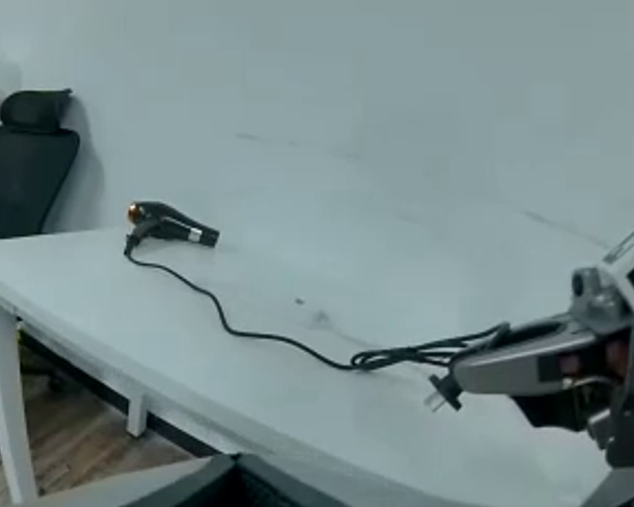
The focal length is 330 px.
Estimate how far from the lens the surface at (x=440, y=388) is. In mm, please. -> 251 mm
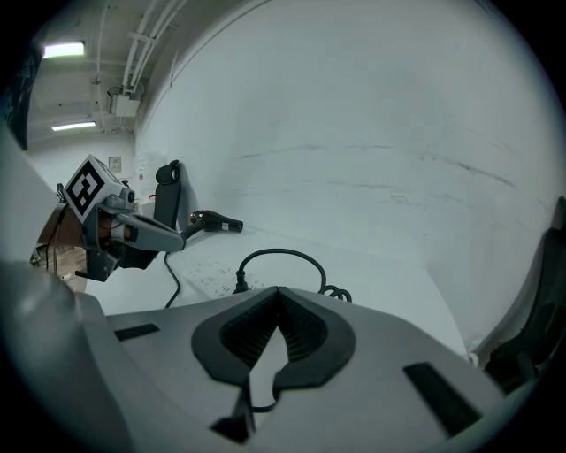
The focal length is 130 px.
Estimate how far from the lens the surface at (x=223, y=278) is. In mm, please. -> 231 mm
